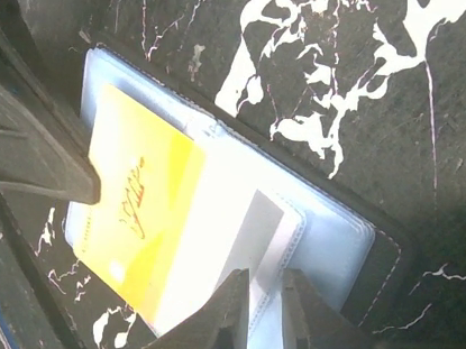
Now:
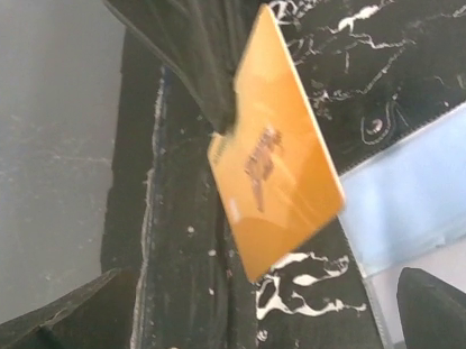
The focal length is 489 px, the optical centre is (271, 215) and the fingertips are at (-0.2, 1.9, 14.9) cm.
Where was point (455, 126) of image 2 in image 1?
[95, 87]
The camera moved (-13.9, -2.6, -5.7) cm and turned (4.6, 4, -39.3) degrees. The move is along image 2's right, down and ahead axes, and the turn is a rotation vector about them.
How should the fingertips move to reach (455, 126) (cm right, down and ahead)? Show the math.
Same point in image 1: (95, 87)
Lens distortion: small
Corrected for the turn = (95, 87) rotated by (-4.6, -4, 39.3) degrees = (172, 31)
Parallax in x = 172 - 455 = -283 px
Pixels from centre = 172 - 271 = -99 px
Depth = (focal length × move right - pixels from centre × move ahead) / parallax = (489 × (-13.9) - (-99) × (-5.7)) / (-283) = (-6797.1 - 564.3) / (-283) = -7361.4 / (-283) = 26.0 cm
Right of the camera = (x - centre x) × depth / focal length = (455 - 271) × 26.0 / 489 = 9.8 cm
Down from the camera = (y - centre y) × depth / focal length = (126 - 215) × 26.0 / 489 = -4.7 cm
From the fingertips = (right, down, depth) - fingertips = (9.8, -4.7, 26.0) - (-0.2, 1.9, 14.9) = (10.0, -6.6, 11.1) cm
Is that point where the fingertips would close? no
